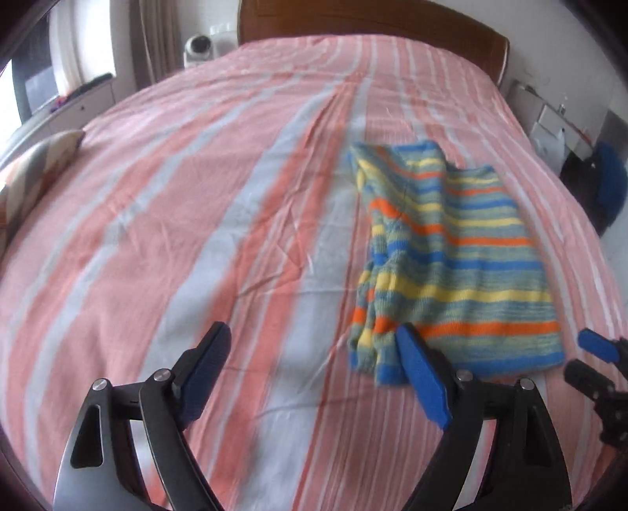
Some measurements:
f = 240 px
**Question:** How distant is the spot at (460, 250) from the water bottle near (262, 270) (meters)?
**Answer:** I can't tell, because I don't see any water bottle.

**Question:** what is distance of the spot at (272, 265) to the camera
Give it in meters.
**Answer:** 0.167 m

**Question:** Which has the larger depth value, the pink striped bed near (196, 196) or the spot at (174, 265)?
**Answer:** the pink striped bed near (196, 196)

